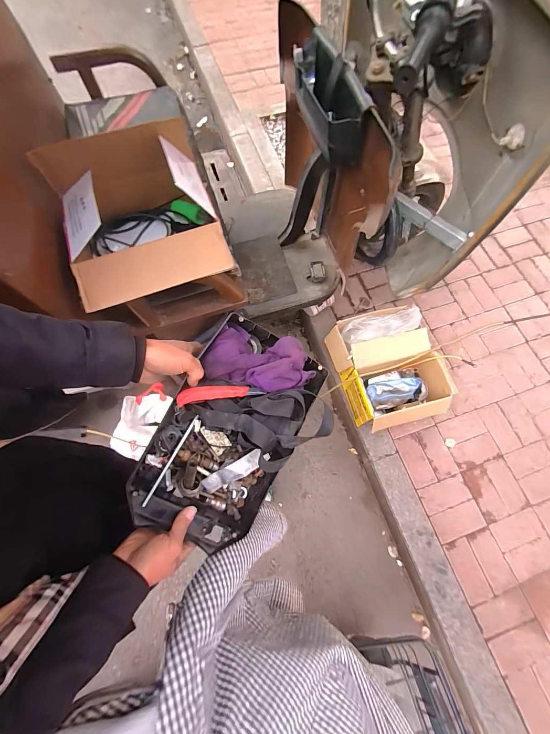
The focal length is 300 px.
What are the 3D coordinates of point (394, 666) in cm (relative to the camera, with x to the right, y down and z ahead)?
(28.2, 70.8, 71.4)

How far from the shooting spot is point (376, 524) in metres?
1.25

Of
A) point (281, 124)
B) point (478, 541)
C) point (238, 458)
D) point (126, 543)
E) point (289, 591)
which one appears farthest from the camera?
point (281, 124)

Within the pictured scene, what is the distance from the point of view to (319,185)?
1043 mm

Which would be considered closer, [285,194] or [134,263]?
[134,263]

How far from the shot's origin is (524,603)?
1018 mm

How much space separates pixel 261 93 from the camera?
1.98 metres

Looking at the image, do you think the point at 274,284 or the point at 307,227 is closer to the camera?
the point at 274,284

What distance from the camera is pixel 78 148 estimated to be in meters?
0.62

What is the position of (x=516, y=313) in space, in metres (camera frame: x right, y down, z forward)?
(1.126, -0.248, 1.415)

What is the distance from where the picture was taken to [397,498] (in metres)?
1.15

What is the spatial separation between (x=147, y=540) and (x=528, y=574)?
4.291 ft

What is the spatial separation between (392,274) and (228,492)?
102.1 cm

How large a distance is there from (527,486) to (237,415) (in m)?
1.29

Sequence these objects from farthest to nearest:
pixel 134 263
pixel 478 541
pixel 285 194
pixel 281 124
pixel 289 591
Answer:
pixel 281 124 → pixel 285 194 → pixel 478 541 → pixel 289 591 → pixel 134 263

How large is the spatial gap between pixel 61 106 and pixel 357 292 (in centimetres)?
125.0

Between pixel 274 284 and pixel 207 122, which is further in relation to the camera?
pixel 207 122

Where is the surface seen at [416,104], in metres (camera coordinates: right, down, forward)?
(0.362, -0.669, 0.775)

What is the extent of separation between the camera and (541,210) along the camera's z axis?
63.65 inches

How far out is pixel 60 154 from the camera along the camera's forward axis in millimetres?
615

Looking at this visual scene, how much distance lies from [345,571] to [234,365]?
109.5 centimetres

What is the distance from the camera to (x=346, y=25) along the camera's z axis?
1319 mm

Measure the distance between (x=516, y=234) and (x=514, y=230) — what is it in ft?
0.08
